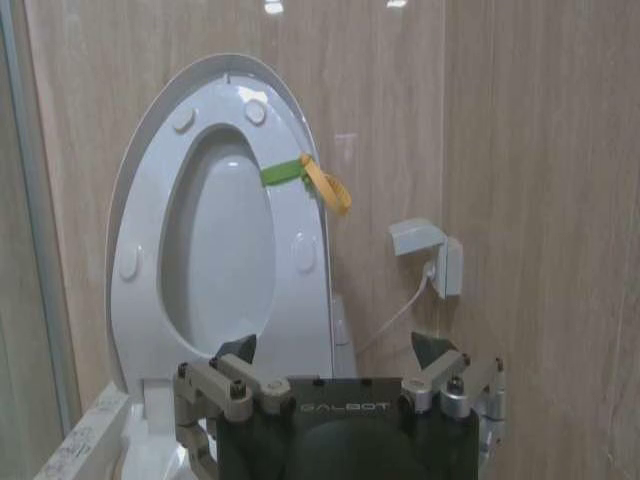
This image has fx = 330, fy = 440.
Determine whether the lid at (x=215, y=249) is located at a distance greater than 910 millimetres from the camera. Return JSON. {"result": false}
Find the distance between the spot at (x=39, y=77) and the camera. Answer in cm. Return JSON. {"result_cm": 83.4}
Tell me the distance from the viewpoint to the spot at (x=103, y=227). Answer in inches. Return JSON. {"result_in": 34.5}
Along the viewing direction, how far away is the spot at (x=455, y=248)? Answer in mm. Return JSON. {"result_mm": 712}
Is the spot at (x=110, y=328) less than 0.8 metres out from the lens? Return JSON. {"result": true}
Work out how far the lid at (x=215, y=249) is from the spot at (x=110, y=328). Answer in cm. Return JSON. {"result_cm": 19.8}
